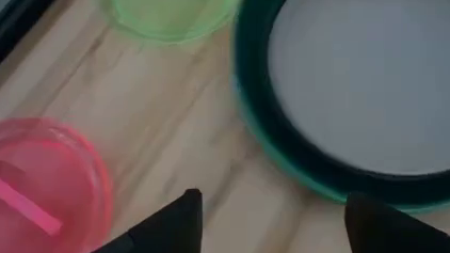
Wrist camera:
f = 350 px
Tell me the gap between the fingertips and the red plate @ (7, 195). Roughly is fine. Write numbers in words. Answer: twenty-seven centimetres
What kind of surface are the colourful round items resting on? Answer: The round items are on a light, wood-grain surface.
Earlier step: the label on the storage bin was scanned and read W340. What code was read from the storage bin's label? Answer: W340
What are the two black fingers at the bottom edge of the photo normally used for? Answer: Gripping objects
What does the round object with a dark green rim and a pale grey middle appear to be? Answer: It appears to be a plate or shallow round dish.
